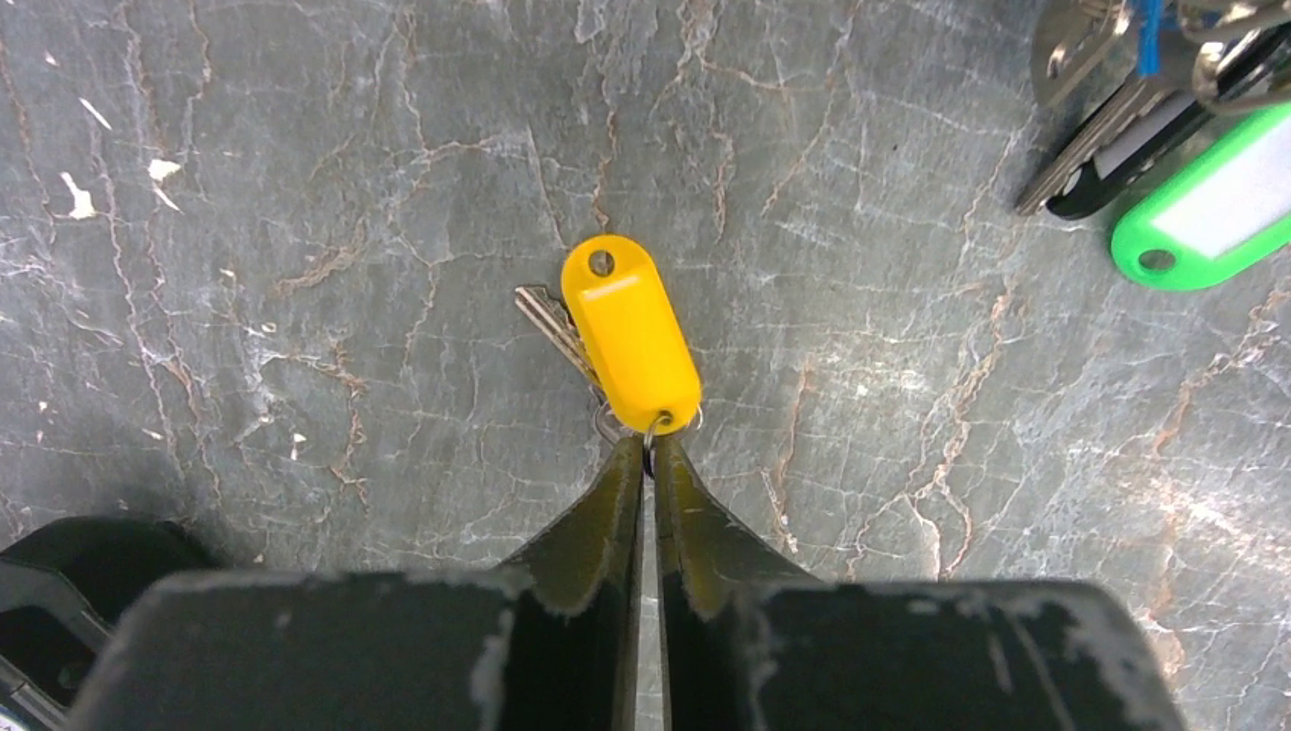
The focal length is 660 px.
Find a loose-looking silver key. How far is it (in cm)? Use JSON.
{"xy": [539, 305], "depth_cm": 15.4}
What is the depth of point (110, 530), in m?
0.17
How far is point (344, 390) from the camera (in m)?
0.17
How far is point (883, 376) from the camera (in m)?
0.15
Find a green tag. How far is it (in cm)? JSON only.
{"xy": [1208, 224], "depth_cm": 12.1}
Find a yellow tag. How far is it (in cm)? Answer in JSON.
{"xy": [611, 285], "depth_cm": 13.5}
